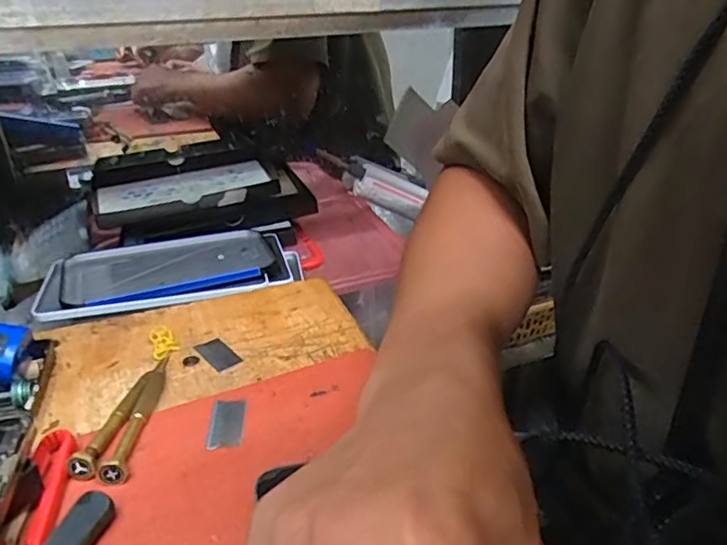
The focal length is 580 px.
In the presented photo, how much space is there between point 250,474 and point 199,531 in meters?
0.037

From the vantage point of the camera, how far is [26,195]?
0.799 metres

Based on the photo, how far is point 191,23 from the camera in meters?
0.376

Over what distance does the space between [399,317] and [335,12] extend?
0.766 ft

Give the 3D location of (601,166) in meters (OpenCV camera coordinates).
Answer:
(0.120, -0.053, 0.295)

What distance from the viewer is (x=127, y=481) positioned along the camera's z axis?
0.945 ft

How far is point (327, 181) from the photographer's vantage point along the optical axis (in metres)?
0.786

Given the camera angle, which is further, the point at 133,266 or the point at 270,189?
the point at 270,189

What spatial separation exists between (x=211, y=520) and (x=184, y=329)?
184mm

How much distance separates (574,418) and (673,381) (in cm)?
7.6

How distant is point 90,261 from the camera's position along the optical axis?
52.3 cm

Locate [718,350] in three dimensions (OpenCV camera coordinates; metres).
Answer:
(0.140, 0.031, 0.230)

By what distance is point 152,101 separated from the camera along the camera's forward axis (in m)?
1.059

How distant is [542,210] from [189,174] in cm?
41.8

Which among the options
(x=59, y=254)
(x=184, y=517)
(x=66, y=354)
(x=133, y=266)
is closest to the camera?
(x=184, y=517)

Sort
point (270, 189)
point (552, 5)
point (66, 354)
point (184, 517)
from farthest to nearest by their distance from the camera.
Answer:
point (270, 189), point (66, 354), point (552, 5), point (184, 517)

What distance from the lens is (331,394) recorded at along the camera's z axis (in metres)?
0.343

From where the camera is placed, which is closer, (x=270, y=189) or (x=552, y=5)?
(x=552, y=5)

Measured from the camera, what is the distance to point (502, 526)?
0.174m

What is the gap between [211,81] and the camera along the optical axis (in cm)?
92.5

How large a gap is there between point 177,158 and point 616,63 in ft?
1.679

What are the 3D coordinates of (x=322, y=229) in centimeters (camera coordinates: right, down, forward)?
(-4.6, -4.8, 64.9)

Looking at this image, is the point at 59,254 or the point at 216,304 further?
the point at 59,254
